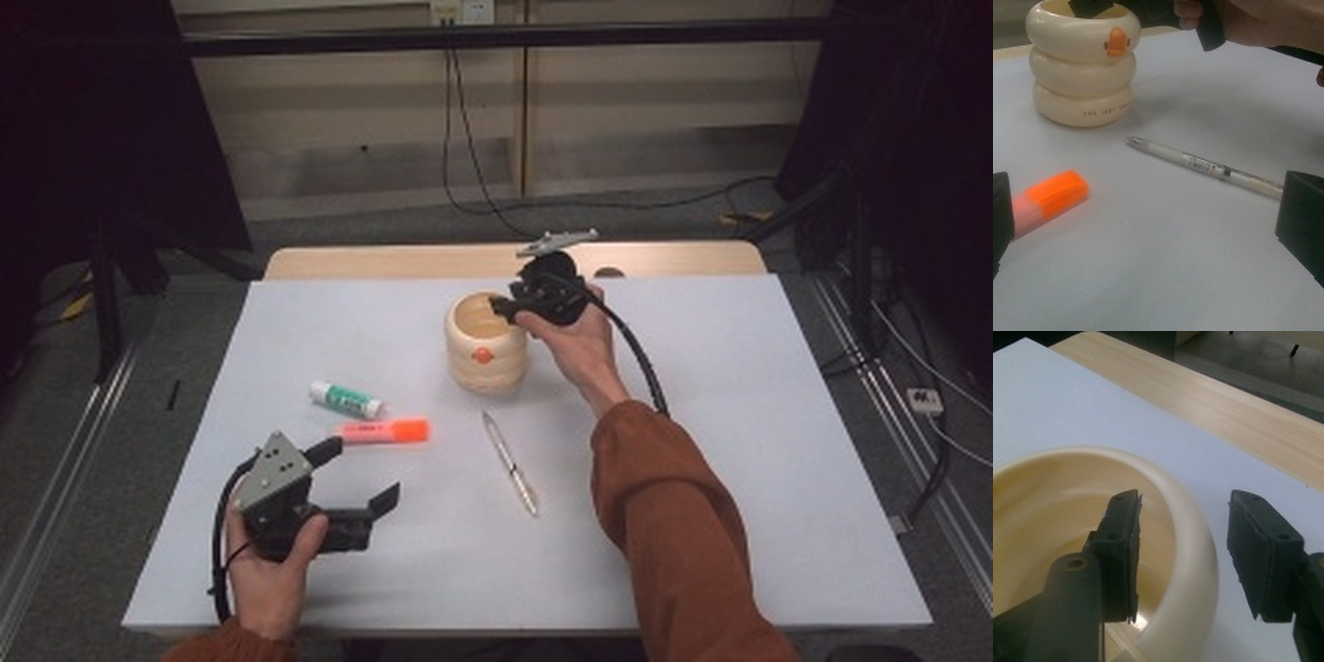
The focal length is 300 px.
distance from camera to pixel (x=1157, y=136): 29.9 cm
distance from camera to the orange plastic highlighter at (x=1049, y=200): 19.2 cm
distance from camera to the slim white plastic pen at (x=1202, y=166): 25.9 cm
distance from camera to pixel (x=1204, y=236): 21.0 cm
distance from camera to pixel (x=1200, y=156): 28.4 cm
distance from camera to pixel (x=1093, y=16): 27.5 cm
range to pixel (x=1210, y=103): 37.4 cm
